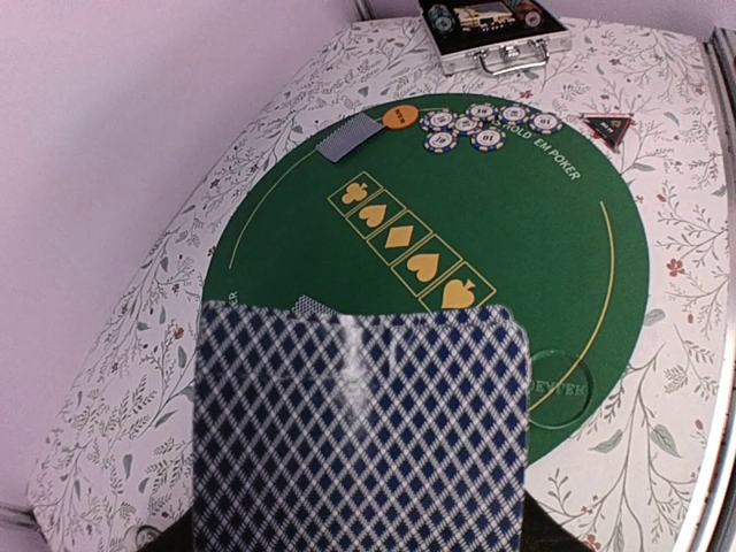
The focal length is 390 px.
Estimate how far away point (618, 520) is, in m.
0.195
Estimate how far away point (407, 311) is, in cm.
34.1
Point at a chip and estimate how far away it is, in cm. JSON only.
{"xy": [441, 143], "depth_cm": 43.4}
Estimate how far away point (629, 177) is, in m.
0.328
